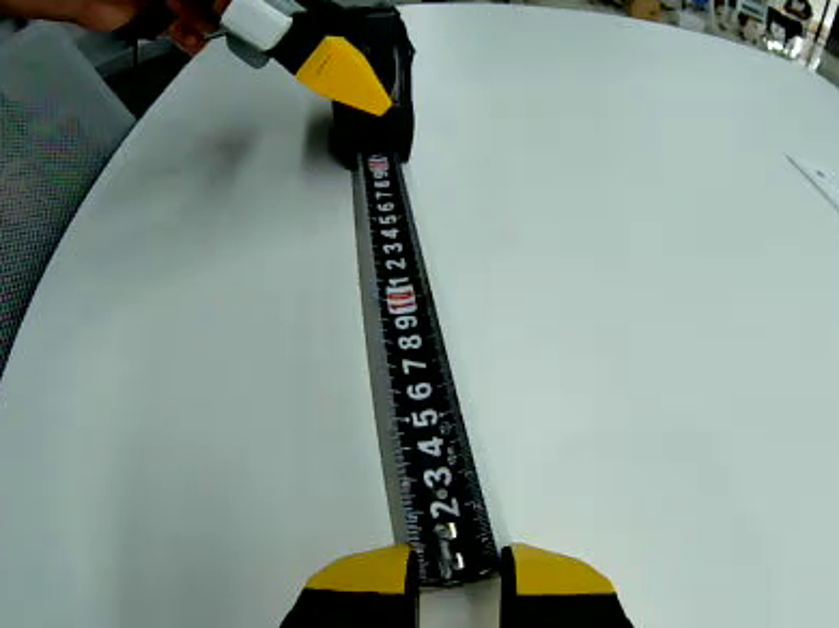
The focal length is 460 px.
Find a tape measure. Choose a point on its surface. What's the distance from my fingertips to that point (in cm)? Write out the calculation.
Where the fingertips would meet: pixel (475, 530), depth ≈ 12.5 cm
Tape measure: pixel (429, 463), depth ≈ 12.4 cm
Ahead = object depth - fingertip depth = 12.4 - 12.5 = -0.1 cm
Right of the fingertips ≈ -1.3 cm
Down from the fingertips ≈ -2.2 cm
Straight-line distance = √(ahead² + right² + down²) = √((-0.1)² + (-1.3)² + (-2.2)²) = 2.6 cm
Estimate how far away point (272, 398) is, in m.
0.15
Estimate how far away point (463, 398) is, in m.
0.16
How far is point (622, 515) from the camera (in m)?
0.14
